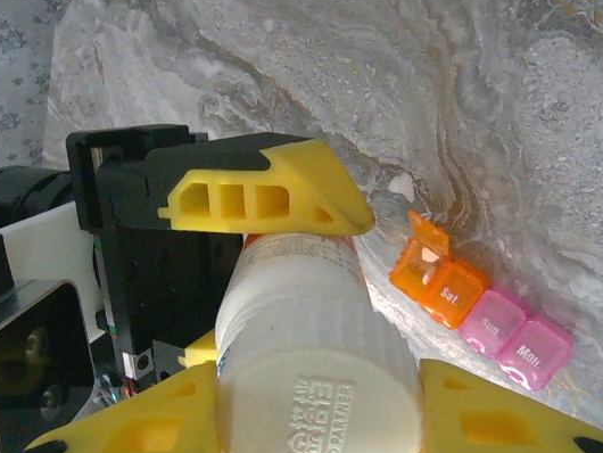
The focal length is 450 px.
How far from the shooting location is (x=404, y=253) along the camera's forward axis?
30.8 centimetres

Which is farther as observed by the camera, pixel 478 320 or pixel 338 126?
pixel 338 126

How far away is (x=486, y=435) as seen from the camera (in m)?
0.07

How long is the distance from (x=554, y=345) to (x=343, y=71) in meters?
0.23

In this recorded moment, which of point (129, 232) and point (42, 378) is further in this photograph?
point (129, 232)

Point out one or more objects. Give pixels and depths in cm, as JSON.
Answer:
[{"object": "ribbed screw cap", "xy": [314, 398], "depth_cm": 7.8}, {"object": "orange end lid", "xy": [427, 239], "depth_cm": 27.5}, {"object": "desk", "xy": [585, 118], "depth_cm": 24.5}]

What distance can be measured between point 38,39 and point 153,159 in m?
0.63

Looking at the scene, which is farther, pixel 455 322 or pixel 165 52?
pixel 165 52

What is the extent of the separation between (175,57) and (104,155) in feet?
1.08

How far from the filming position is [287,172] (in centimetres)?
13.2

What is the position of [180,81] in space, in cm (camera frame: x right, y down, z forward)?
(-12.1, -14.6, 44.6)

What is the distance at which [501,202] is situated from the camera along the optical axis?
0.916ft

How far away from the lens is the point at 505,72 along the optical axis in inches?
10.50

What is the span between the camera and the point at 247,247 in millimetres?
142

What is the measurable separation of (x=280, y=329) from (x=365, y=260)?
0.27 m

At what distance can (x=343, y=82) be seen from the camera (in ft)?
1.10

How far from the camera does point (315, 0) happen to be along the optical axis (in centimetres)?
34.0

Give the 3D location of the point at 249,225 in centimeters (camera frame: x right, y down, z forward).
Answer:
(-1.6, 0.0, 13.9)
